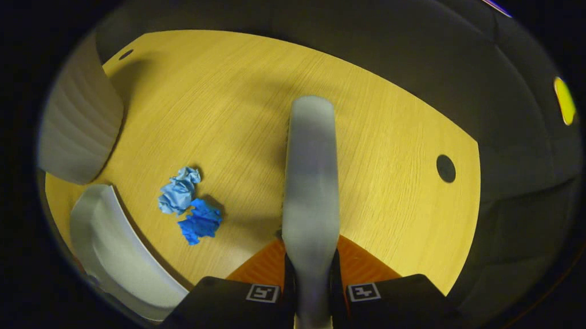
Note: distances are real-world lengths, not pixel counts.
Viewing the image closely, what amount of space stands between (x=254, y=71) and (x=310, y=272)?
284 mm

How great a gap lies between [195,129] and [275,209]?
143mm

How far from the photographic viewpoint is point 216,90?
8.68 inches

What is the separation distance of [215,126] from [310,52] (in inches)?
8.87

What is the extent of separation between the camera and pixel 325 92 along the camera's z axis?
0.769 feet

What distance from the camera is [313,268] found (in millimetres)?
93

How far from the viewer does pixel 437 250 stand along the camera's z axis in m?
0.164

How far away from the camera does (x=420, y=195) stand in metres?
0.191

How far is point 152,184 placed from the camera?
16.7 cm

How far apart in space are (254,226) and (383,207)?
141mm

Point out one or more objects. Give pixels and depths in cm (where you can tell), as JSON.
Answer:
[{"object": "light wood desktop", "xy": [226, 103], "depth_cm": 21.4}, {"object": "blue trash", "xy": [197, 211], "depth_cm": 15.6}, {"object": "broom", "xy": [311, 171]}]

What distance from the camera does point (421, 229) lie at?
0.175 meters

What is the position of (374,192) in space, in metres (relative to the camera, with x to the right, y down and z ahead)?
(0.091, 0.036, 0.189)

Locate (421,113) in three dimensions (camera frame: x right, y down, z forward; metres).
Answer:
(0.216, -0.100, 0.245)

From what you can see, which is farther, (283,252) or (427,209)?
(427,209)

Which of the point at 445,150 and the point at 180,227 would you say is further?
the point at 445,150

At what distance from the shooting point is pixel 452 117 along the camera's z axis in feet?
0.811

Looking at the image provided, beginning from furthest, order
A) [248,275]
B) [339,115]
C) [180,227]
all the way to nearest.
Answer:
[339,115], [180,227], [248,275]
